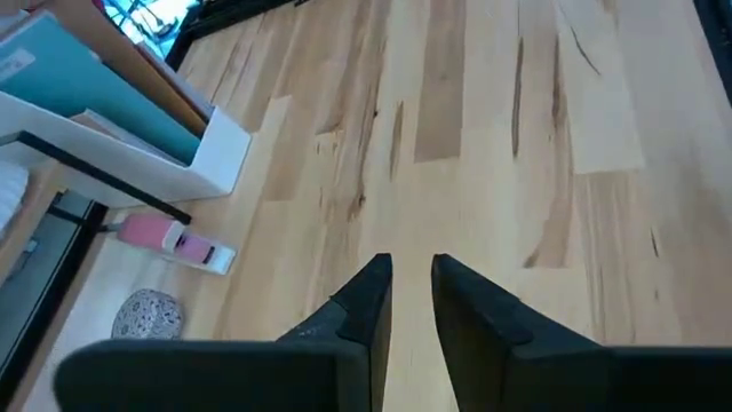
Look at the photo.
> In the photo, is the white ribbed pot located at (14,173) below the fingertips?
no
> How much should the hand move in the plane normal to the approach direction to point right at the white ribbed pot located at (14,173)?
left: 332mm and down: 27mm
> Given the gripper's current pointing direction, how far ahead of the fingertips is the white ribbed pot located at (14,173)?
225mm
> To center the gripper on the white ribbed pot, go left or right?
left
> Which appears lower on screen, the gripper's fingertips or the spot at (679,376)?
the spot at (679,376)
